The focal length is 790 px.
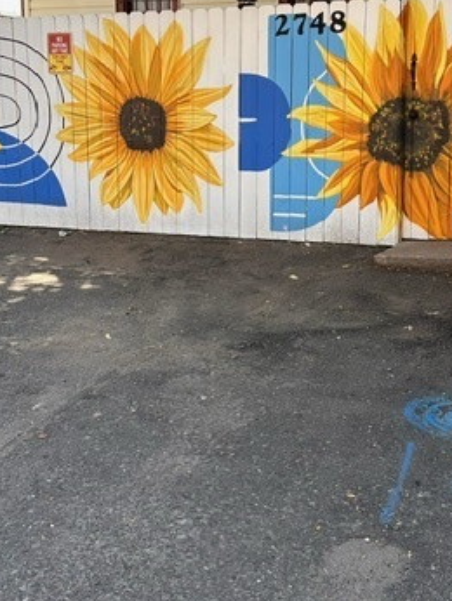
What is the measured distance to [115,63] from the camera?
8.07 meters

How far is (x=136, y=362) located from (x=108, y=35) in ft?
14.6

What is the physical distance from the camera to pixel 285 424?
13.0ft

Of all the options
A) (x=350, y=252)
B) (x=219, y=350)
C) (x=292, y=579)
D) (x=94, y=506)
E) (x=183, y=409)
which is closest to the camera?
(x=292, y=579)

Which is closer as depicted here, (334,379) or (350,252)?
(334,379)

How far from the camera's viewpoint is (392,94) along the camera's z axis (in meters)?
7.10

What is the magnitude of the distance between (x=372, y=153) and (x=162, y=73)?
233cm

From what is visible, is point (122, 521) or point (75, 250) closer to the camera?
point (122, 521)

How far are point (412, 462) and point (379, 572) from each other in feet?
2.74

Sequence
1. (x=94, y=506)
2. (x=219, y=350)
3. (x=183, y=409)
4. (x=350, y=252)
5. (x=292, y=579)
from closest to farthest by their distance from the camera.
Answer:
(x=292, y=579), (x=94, y=506), (x=183, y=409), (x=219, y=350), (x=350, y=252)

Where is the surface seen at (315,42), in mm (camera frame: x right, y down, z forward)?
(851, -2453, 7290)

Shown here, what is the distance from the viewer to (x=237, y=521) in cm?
312

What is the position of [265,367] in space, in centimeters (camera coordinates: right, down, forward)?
(23, 39, 478)

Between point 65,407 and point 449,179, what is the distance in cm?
438

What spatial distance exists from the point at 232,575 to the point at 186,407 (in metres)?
1.48

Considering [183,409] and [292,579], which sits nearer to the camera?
[292,579]

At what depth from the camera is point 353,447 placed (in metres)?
3.70

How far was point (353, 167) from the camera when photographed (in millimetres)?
7375

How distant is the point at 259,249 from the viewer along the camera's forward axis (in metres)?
7.63

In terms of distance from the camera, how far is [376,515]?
3141mm

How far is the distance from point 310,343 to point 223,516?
85.2 inches

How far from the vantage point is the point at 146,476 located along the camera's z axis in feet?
11.4

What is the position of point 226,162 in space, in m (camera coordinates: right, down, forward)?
(0.01, -1.39, 7.84)
